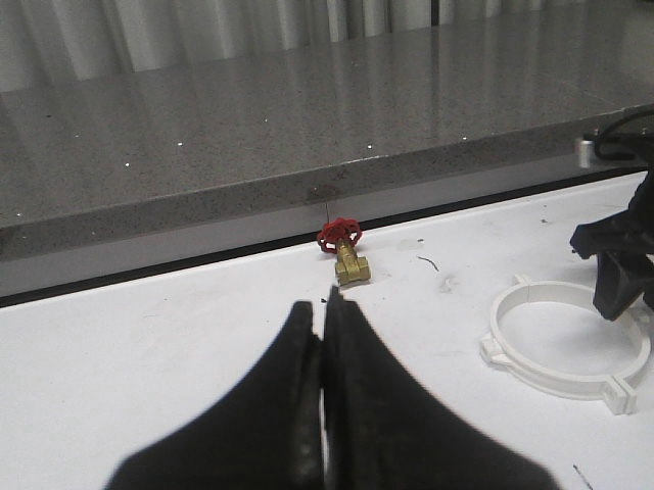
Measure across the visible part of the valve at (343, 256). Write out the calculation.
True span ≈ 7.2 cm
Endpoints: (335, 219), (349, 282)
Span in pixels = √((349 - 335)² + (282 - 219)²) = 65 px
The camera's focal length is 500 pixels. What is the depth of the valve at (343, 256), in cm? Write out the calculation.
Distance = focal length × true span / span in pixels = 500 × 7.2 / 65 = 55.4 cm
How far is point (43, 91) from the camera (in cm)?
101.7
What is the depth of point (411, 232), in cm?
60.1
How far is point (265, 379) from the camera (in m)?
0.085
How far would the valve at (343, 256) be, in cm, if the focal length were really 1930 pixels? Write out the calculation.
Distance = focal length × true span / span in pixels = 1930 × 7.2 / 65 = 213.8 cm
